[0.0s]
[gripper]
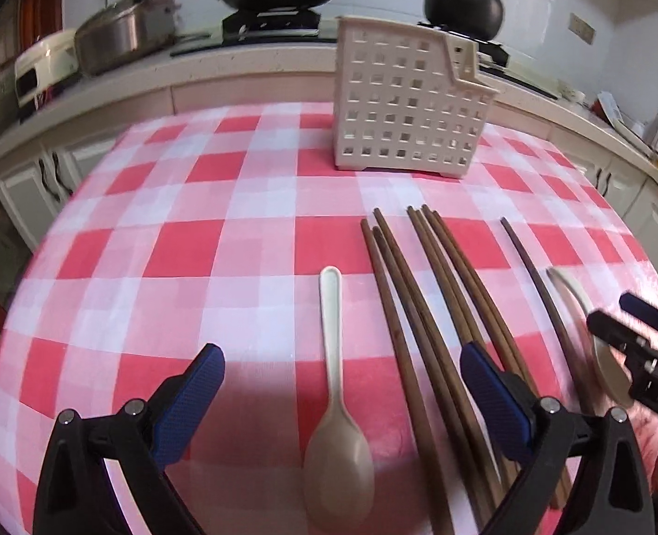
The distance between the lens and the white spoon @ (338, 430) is 10.8 centimeters.
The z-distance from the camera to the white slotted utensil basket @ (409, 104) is 21.3 centimeters.
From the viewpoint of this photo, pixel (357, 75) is 19.3 centimeters away.
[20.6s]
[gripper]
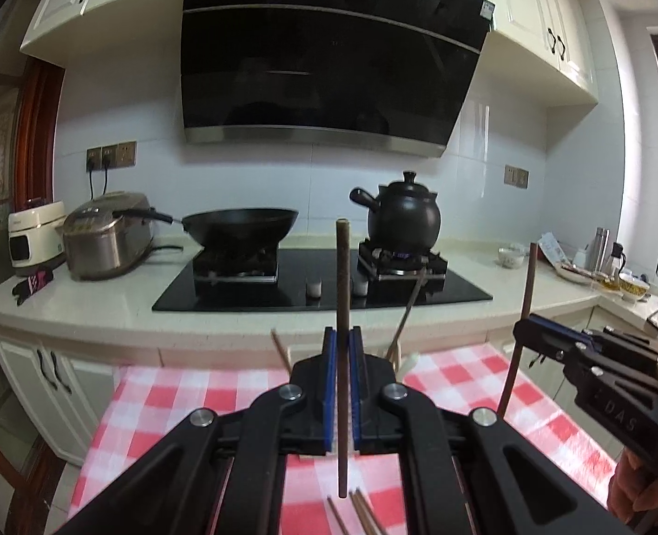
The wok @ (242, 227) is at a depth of 60.6 centimeters.
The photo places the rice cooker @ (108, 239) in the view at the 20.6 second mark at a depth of 59.2 centimeters.
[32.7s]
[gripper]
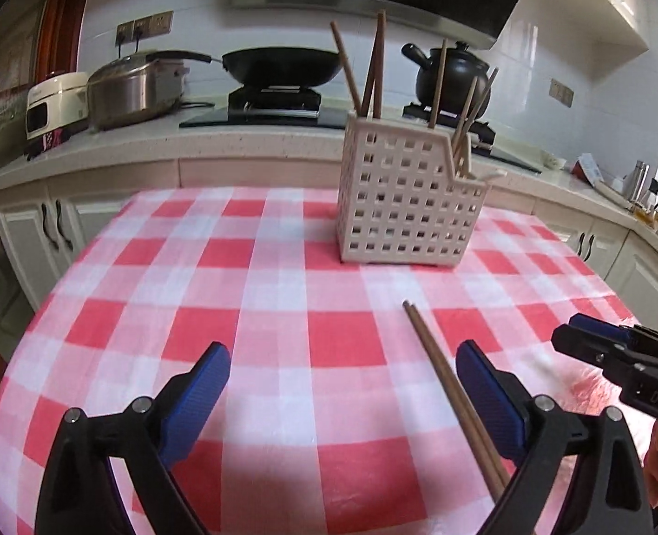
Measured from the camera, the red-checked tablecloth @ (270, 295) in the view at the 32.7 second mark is 25.0 centimeters away.
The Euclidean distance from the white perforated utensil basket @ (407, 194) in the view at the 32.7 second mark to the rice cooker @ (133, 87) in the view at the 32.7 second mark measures 71.6 centimeters.
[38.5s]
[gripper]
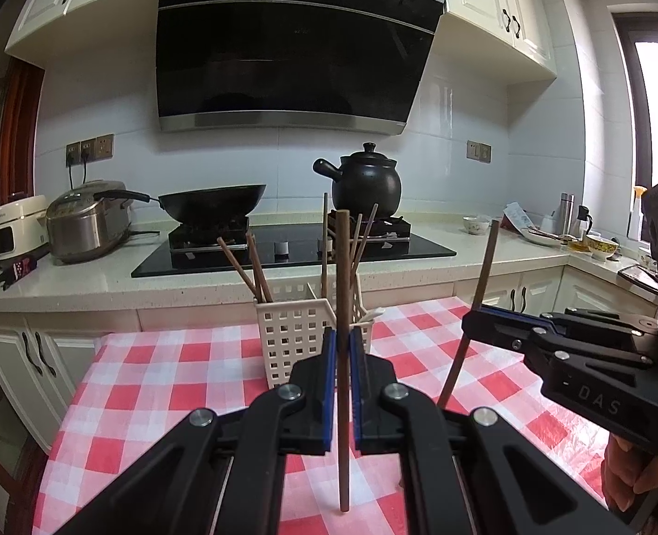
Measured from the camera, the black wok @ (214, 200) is 62.9 centimeters away.
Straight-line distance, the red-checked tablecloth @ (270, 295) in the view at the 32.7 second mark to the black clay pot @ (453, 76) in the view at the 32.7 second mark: 67.4 centimeters.
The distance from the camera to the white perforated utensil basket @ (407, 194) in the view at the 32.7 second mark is 25.4 centimeters.
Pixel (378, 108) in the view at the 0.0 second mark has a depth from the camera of 21.5 centimeters.
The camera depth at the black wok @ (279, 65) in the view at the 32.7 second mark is 48.7 centimeters.
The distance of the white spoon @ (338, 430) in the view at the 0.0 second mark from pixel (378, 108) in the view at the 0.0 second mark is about 23.3 centimeters.
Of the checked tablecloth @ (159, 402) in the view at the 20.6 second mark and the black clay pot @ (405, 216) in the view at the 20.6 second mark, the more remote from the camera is the black clay pot.
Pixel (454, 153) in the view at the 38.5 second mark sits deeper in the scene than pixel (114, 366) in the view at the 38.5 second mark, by 82.1 centimeters.
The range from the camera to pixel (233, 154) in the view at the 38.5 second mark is 96.2 centimeters.
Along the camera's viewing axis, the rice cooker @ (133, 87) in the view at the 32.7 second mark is 48.2 centimeters out.
